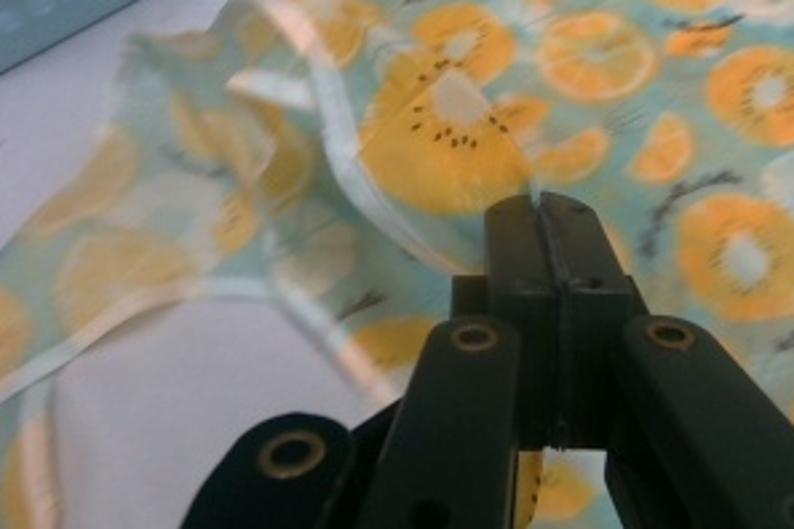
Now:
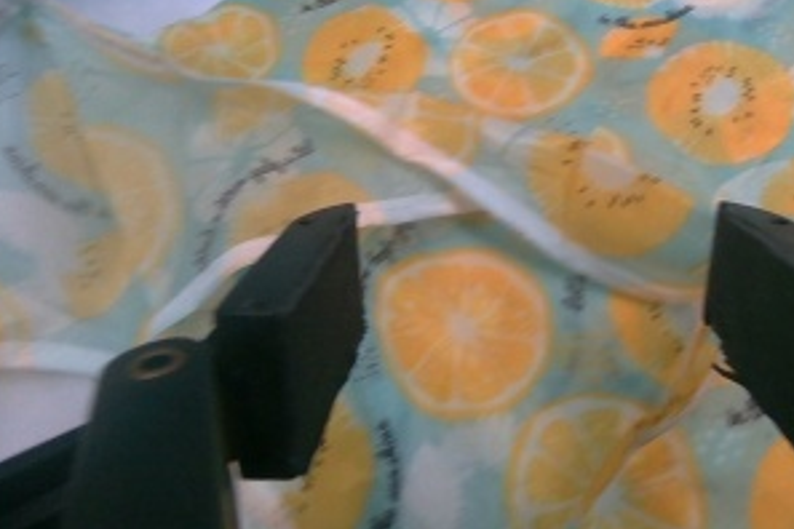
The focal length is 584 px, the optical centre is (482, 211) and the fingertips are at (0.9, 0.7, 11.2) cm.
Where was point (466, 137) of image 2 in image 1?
[553, 115]
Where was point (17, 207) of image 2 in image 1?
[173, 182]
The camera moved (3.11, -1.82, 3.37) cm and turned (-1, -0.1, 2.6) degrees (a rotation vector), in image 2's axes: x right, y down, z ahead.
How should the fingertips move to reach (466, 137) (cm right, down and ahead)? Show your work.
In image 1: (553, 115)
Lens distortion: small
With the camera's turn undone = (553, 115) rotated by (1, 0.1, -2.6) degrees = (550, 101)
Shift in x = 550 − 466 = 84 px
Pixels from centre = 550 − 482 = 68 px
Depth = (focal length × move right − pixels from centre × move ahead) ÷ shift = (584 × 3.11 − 68 × 3.37) ÷ 84 = (1816.24 − 229.16) ÷ 84 = 1587.08 ÷ 84 = 18.9 cm
Right of the camera = (x − centre x) × depth ÷ focal length = (466 − 482) × 18.9 ÷ 584 = -0.5 cm
Down from the camera = (y − centre y) × depth ÷ focal length = (137 − 211) × 18.9 ÷ 584 = -2.4 cm
From the fingertips = (right, down, depth) − fingertips = (-0.5, -2.4, 18.9) − (0.9, 0.7, 11.2) = (-1.4, -3.1, 7.7) cm
Between the fingers? no
